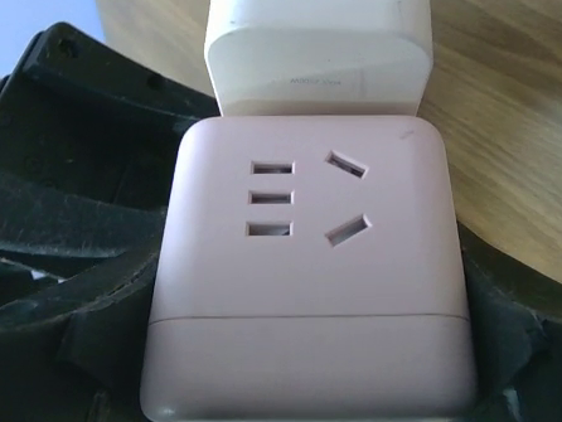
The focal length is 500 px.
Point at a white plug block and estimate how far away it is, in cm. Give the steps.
Position in the image: (316, 18)
Edge pixels: (208, 18), (430, 18)
Size in the image = 430 − 208 = 222 px
Real size ≈ 4.7 cm
Distance = focal length × real size / size in the image = 500 × 4.7 / 222 = 10.6 cm
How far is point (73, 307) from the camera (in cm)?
7.4
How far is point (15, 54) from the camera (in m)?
0.620
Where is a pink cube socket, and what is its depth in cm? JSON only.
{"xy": [311, 270], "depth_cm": 9.0}
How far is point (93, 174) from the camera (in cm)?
18.6
